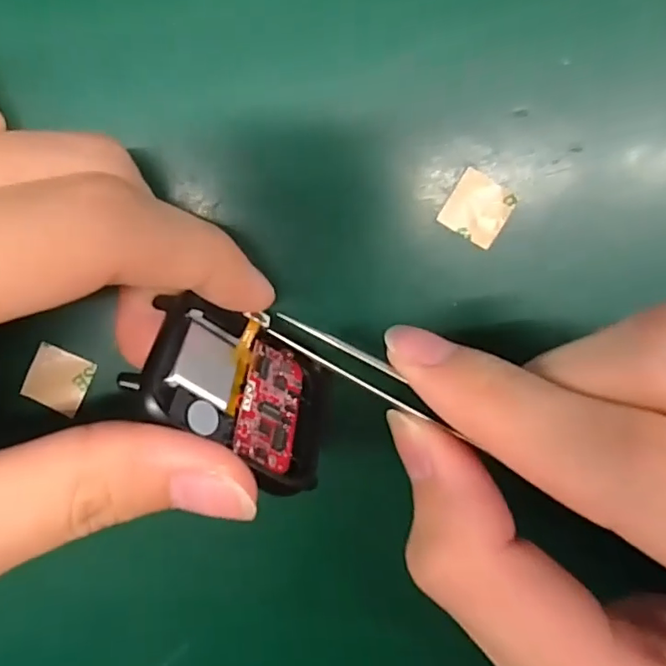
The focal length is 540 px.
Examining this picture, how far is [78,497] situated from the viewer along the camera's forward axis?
0.299 feet

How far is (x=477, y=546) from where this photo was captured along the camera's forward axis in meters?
0.109

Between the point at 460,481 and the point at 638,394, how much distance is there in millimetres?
35

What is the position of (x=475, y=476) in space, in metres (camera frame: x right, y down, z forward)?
(0.026, 0.027, 0.113)

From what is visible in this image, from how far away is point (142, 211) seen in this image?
8.7cm

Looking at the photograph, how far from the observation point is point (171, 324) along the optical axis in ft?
0.374

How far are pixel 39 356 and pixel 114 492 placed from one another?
0.181ft

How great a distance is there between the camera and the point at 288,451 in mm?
122

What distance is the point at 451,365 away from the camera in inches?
4.54

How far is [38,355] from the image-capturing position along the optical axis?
0.129 m

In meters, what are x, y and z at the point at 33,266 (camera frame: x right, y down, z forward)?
(-0.046, -0.010, 0.076)

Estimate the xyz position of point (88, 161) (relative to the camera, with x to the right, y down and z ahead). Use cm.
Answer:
(-4.6, -3.2, 9.3)

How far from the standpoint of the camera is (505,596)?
107 mm

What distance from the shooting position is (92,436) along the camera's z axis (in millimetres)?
94
